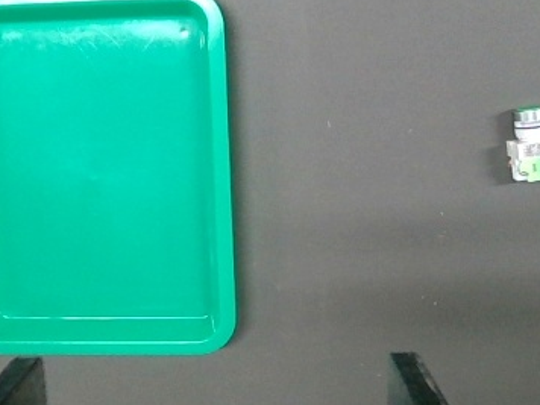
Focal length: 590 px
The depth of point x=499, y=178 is 534 mm.
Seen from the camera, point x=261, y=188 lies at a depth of 544 mm.
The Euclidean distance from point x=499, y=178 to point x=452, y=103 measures 81 mm.
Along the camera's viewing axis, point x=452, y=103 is 521 mm out.
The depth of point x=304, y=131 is 531 mm.
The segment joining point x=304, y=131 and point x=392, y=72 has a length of 93 mm.
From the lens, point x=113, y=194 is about 550 mm away.
